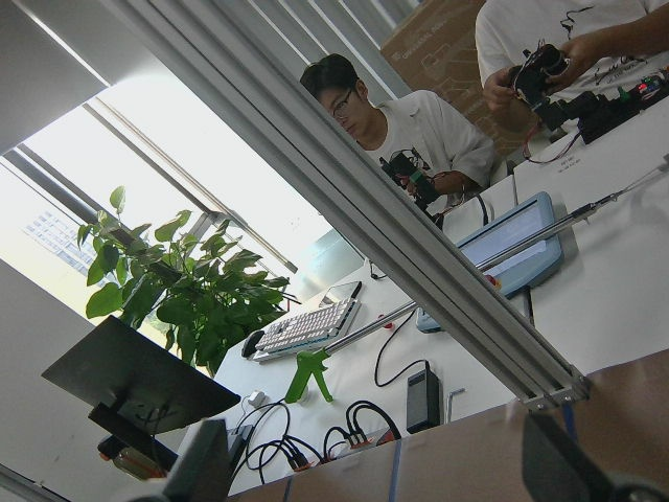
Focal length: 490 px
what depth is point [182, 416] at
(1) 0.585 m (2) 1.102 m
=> 2
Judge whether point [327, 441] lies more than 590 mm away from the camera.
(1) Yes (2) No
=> 1
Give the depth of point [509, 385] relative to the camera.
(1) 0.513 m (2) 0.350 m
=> 1
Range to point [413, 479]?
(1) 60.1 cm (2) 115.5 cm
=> 1
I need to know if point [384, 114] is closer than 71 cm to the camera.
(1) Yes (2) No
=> 2
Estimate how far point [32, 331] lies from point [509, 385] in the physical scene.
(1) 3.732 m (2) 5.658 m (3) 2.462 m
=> 3
